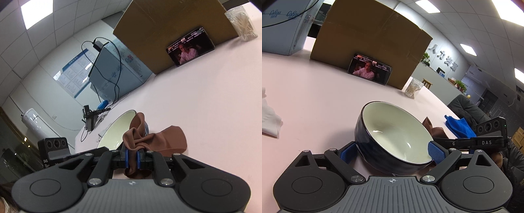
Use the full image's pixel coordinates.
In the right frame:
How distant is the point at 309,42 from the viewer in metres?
0.52

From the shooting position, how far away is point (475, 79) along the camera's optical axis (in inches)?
201.98

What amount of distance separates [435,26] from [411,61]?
4.67 meters

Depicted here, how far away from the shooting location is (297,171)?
52 mm

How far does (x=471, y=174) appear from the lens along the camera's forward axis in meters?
0.06

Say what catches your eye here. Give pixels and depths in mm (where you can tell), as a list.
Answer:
- phone (370, 69): 420 mm
- dark blue bowl (393, 134): 188 mm
- pink table (311, 101): 182 mm
- cardboard box (368, 40): 372 mm
- pale blue box (281, 29)
- blue cloth (458, 128): 477 mm

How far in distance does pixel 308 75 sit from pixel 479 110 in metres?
2.10

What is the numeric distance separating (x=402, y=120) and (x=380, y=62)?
311mm

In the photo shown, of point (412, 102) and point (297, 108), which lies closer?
point (297, 108)

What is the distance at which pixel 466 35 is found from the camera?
2.79 meters

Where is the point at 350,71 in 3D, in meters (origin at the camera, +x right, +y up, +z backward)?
(-0.149, 0.144, -0.390)

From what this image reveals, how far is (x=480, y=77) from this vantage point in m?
4.84

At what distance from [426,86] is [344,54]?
281.2cm

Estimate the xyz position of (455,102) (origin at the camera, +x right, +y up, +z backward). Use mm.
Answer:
(1064, 186, -1896)

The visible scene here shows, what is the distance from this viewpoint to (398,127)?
0.20 metres

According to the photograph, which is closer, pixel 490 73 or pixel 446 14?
pixel 446 14

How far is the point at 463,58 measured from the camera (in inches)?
189.96
